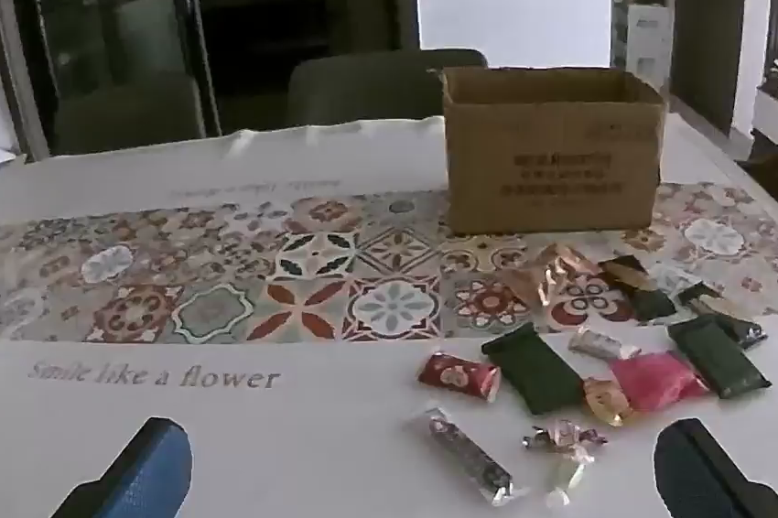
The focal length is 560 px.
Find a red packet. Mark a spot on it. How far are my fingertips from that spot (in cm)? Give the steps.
Where the fingertips would meet: at (422, 410), depth: about 13.1 cm
Red packet: at (459, 376), depth: about 41.6 cm
Forward = object depth - fingertip depth = 41.6 - 13.1 = 28.5 cm
Right of the fingertips: about 2.8 cm
Down from the fingertips: about 5.0 cm
Distance = sqrt(forward^2 + right^2 + down^2) = sqrt(28.5^2 + 2.8^2 + 5.0^2) = 29.1 cm
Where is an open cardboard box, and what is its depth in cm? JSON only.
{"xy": [554, 155], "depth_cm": 55.7}
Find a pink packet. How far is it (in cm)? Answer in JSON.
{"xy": [659, 381], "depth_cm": 38.3}
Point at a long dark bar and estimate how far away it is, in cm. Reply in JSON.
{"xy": [471, 457], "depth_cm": 35.2}
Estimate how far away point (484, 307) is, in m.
0.509
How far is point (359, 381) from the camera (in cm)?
44.0
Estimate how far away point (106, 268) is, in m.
0.609
